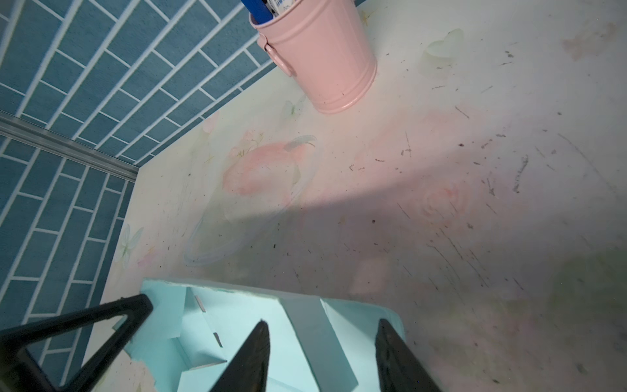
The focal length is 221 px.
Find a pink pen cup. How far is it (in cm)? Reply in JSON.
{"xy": [322, 57], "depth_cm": 21.9}
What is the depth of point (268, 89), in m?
0.39
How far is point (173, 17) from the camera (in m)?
0.34
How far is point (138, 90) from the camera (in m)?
0.44
